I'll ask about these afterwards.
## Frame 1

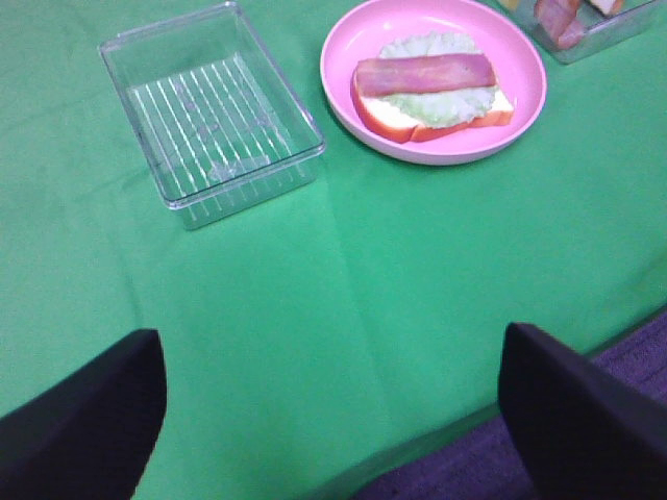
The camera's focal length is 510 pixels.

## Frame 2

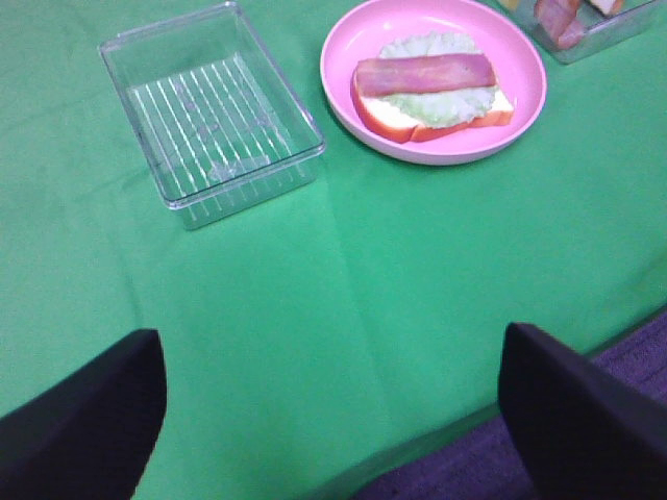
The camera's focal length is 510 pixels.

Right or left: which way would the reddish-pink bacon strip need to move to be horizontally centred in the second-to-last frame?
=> left
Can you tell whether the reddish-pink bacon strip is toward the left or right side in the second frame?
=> right
